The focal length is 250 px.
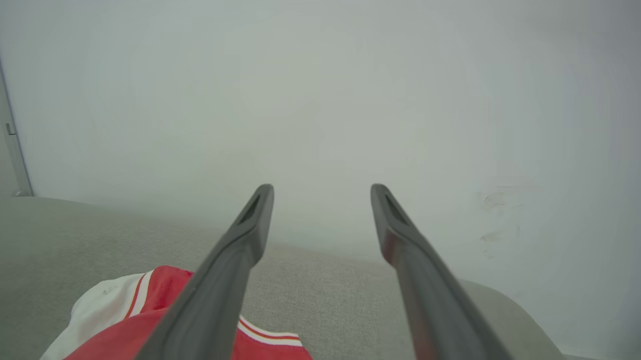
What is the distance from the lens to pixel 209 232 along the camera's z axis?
18.69 inches

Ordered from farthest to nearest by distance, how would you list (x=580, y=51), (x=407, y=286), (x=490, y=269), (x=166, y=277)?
(x=490, y=269) → (x=580, y=51) → (x=166, y=277) → (x=407, y=286)

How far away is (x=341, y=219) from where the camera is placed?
1.988ft

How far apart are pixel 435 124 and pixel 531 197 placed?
10.68 inches

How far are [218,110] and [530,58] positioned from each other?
684mm

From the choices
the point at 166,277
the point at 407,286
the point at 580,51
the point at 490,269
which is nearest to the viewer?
the point at 407,286

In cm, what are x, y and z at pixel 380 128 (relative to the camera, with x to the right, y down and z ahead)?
(13.8, -11.0, 53.9)

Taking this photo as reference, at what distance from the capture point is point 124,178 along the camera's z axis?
2.254ft

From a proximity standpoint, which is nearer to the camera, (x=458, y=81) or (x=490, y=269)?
(x=458, y=81)

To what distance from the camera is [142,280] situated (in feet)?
0.98

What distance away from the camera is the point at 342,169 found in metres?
0.57

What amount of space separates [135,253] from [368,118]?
0.50m

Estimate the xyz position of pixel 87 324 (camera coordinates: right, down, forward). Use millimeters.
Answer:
(-248, 158, 246)

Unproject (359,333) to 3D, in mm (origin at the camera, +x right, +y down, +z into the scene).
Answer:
(49, 188, 289)

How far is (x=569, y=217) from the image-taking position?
51.9 cm

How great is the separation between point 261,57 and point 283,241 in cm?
45.4

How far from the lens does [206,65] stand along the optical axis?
567 millimetres

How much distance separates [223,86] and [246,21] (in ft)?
0.49

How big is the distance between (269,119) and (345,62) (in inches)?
8.34

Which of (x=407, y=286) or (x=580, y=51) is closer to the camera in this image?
(x=407, y=286)

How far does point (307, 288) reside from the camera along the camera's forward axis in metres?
0.35

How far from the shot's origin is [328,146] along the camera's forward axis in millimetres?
566
